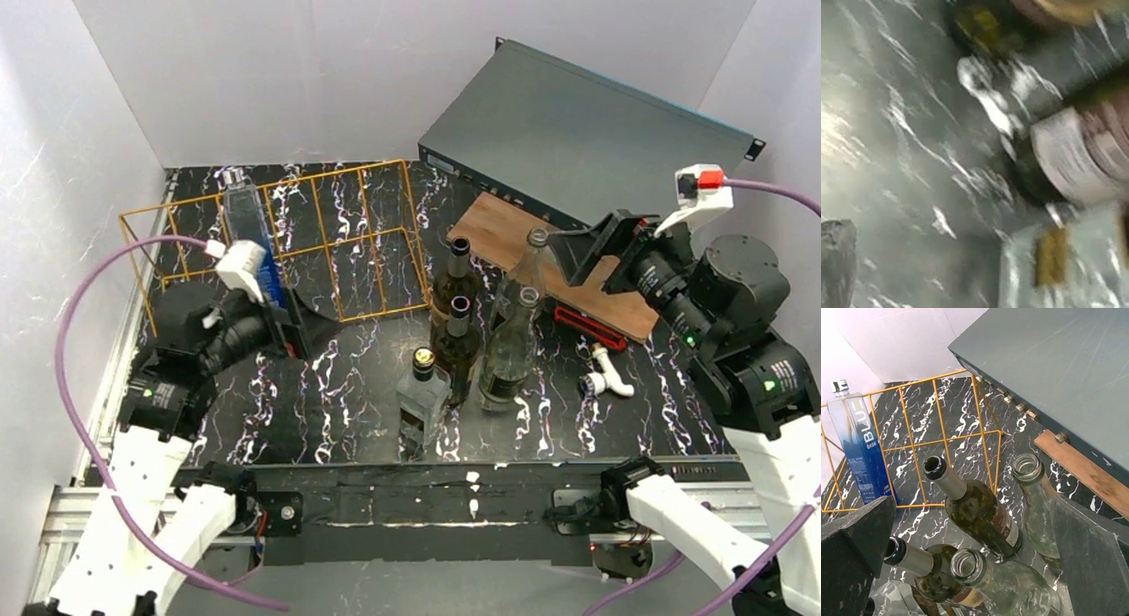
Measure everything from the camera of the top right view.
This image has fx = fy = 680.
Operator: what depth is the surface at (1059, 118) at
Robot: 15.1 inches.
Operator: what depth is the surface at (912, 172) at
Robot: 16.0 inches.
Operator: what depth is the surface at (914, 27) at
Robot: 17.0 inches.
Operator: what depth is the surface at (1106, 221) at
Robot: 12.5 inches.
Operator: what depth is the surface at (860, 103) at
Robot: 15.9 inches.
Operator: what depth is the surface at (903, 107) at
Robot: 16.3 inches.
